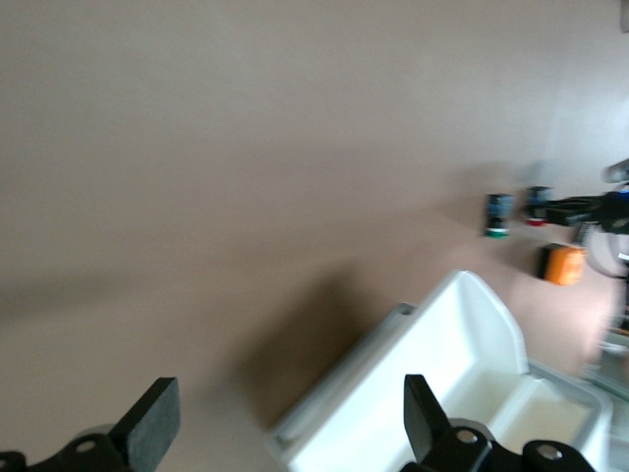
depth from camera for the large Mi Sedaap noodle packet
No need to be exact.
Large Mi Sedaap noodle packet not visible.
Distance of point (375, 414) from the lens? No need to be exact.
15 inches.
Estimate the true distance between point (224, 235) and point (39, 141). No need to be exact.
7 inches.
